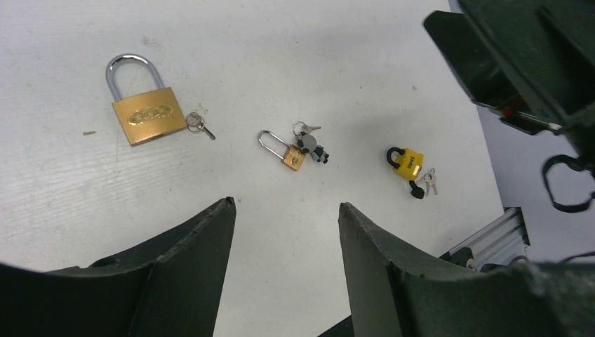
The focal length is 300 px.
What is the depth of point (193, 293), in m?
0.094
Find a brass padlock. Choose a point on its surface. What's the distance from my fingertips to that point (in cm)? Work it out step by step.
Where the fingertips would meet: pixel (285, 206), depth ≈ 14.9 cm
Brass padlock: pixel (147, 111), depth ≈ 34.3 cm
Forward = object depth − fingertip depth = 34.3 − 14.9 = 19.4 cm
Right of the fingertips ≈ -16.3 cm
Down from the fingertips ≈ -8.5 cm
Distance = √(forward² + right² + down²) = √(19.4² + (-16.3)² + (-8.5)²) = 26.7 cm
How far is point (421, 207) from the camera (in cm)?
55.4
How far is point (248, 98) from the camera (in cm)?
41.7
